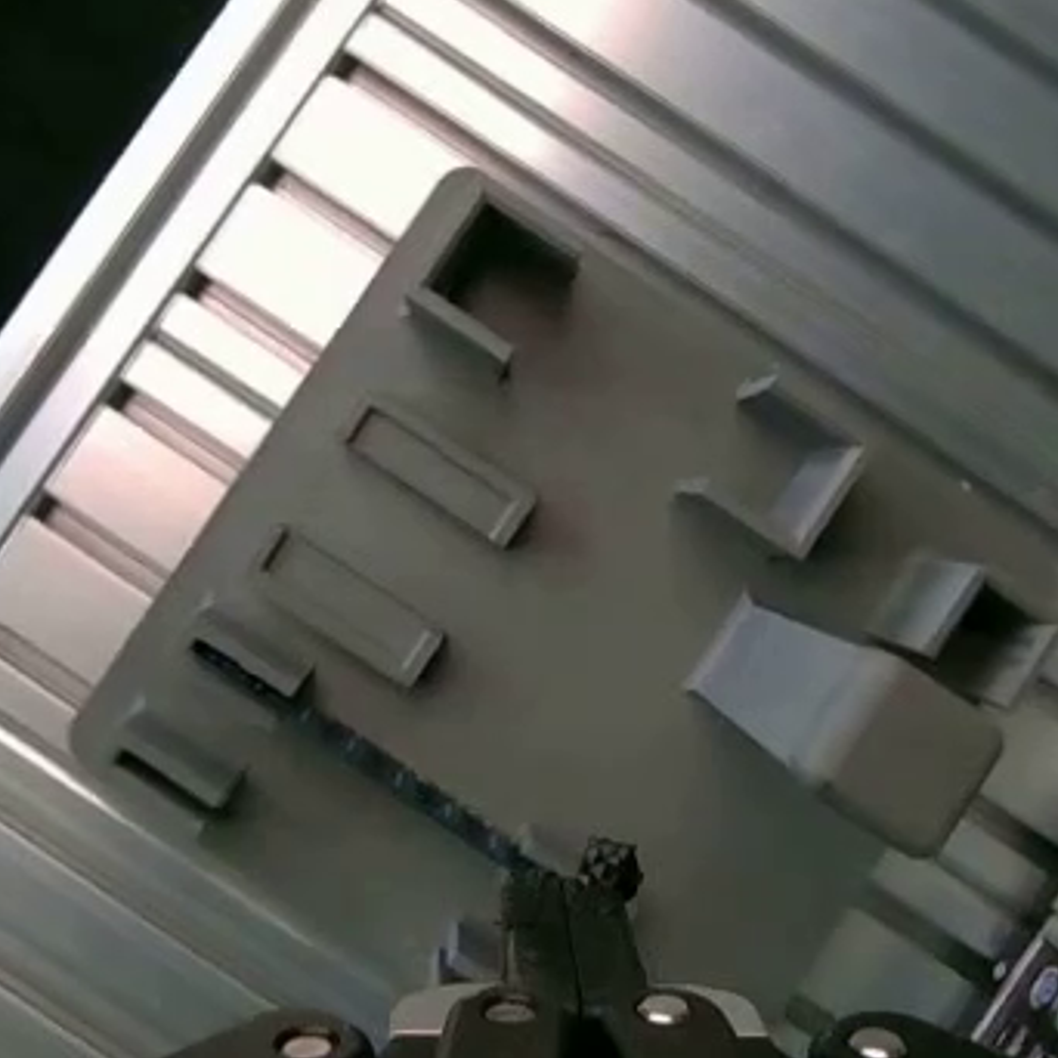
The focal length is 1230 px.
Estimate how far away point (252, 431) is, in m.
0.365
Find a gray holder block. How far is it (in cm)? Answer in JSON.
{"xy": [855, 722], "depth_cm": 22.0}
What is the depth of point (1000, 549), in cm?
36.4
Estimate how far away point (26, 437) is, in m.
0.364
